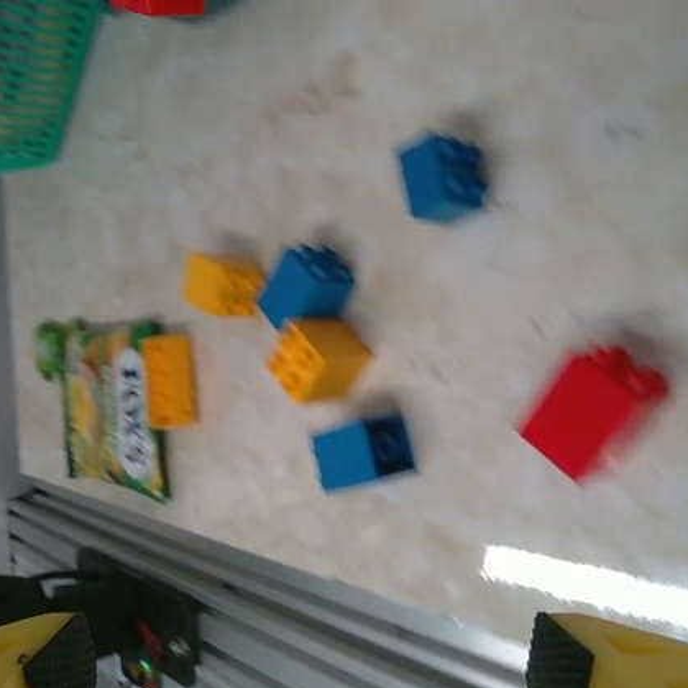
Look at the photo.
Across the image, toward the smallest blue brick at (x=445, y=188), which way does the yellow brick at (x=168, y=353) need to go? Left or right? right
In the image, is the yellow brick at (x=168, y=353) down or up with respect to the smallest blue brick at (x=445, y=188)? down
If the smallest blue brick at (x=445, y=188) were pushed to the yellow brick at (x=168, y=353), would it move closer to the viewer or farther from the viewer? farther
